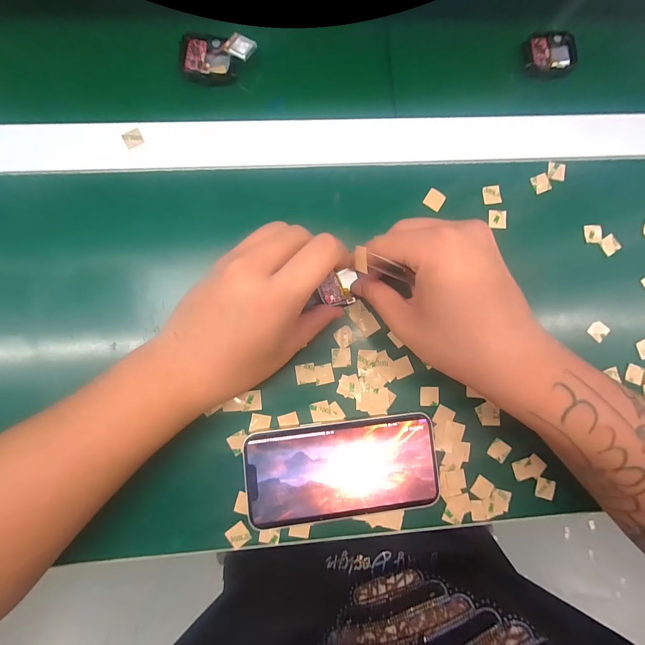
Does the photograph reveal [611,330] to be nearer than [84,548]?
No

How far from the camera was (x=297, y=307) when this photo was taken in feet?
0.545

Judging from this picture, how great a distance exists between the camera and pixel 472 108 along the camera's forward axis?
82.3 centimetres

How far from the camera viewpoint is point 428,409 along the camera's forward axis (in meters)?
0.240

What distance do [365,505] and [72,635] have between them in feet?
1.581

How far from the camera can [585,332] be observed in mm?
253

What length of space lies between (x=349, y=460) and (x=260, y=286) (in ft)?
0.496

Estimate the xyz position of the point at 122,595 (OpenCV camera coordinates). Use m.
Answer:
(-0.300, 0.408, 0.445)

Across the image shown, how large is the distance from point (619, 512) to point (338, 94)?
1164 millimetres

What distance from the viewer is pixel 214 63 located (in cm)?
24.9

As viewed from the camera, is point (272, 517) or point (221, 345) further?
point (272, 517)

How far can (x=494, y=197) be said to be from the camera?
0.840 ft

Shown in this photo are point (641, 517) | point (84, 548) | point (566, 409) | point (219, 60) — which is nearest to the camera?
point (566, 409)

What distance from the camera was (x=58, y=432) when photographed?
0.174 meters

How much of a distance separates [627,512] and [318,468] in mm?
198

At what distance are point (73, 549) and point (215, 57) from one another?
388 mm

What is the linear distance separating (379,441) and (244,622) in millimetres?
142

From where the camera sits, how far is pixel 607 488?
0.184m

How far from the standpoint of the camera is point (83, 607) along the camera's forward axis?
0.406 meters

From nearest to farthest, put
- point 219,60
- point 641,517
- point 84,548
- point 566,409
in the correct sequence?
1. point 566,409
2. point 641,517
3. point 84,548
4. point 219,60

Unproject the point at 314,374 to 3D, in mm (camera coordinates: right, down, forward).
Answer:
(-7, 41, 237)

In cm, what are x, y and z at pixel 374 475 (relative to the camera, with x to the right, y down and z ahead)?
(4.0, 11.7, 22.7)

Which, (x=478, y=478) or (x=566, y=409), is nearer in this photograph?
(x=566, y=409)
